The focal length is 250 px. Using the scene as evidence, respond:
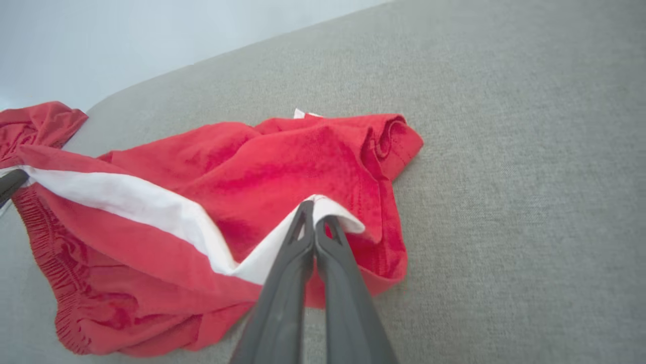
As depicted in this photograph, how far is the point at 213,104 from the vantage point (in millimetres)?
293

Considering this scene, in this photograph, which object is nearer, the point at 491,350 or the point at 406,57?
the point at 491,350

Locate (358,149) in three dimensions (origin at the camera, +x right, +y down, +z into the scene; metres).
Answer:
(0.020, -0.031, 0.145)

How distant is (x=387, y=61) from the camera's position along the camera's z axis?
9.28 inches

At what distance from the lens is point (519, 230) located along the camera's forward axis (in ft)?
0.443

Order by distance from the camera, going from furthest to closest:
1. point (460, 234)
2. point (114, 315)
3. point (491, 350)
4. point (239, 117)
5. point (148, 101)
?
point (148, 101), point (239, 117), point (114, 315), point (460, 234), point (491, 350)

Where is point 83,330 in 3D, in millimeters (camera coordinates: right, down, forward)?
(-188, 101, 182)

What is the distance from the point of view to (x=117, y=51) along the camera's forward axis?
0.620 metres

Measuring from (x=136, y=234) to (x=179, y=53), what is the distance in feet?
2.058

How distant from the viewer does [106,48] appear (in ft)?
2.022

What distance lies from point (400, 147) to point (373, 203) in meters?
0.040

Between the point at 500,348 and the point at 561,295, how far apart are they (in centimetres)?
4.1

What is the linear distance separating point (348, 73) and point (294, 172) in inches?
5.28

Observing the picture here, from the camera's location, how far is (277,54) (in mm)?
322

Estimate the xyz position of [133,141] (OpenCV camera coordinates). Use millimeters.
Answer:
(-244, -77, 311)

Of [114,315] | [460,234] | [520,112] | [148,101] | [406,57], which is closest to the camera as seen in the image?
[460,234]

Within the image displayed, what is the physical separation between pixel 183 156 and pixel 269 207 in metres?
0.117

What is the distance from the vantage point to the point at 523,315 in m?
0.120

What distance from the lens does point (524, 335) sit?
0.117 metres

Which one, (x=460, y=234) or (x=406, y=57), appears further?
(x=406, y=57)

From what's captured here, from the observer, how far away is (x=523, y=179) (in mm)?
145

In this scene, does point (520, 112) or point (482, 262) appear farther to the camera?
point (520, 112)

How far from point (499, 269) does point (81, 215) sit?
11.34 inches
